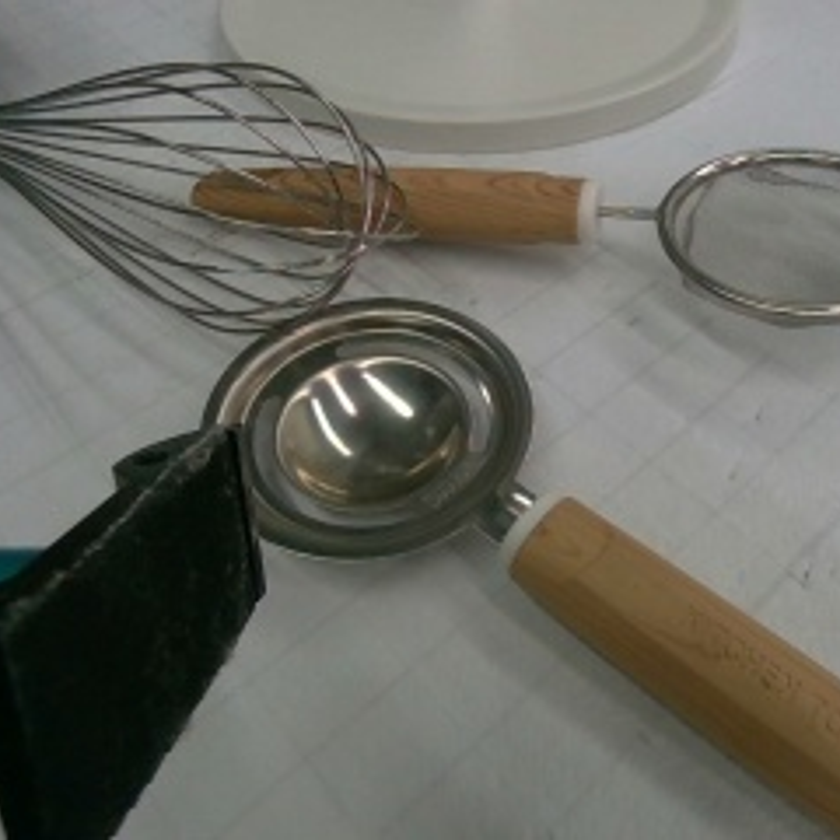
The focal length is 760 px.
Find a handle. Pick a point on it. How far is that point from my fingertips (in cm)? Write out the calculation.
Where the fingertips would meet: at (596, 476), depth ≈ 11.2 cm
Handle: at (775, 708), depth ≈ 12.3 cm
Forward = object depth − fingertip depth = 12.3 − 11.2 = 1.1 cm
Right of the fingertips ≈ 3.0 cm
Down from the fingertips ≈ 3.9 cm
Distance = √(forward² + right² + down²) = √(1.1² + 3.0² + 3.9²) = 5.0 cm
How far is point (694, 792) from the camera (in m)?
0.131
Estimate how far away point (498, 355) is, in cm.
17.7
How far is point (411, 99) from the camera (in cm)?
25.1
